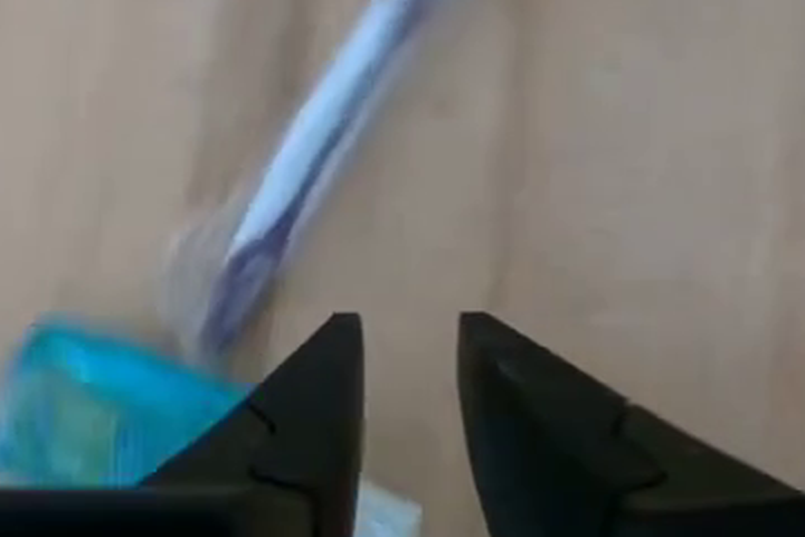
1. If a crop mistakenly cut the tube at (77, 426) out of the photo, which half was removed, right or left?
left
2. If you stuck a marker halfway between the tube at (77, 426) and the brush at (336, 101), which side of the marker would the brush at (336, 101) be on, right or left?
right
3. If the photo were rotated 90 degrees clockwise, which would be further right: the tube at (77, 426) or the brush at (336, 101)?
the brush
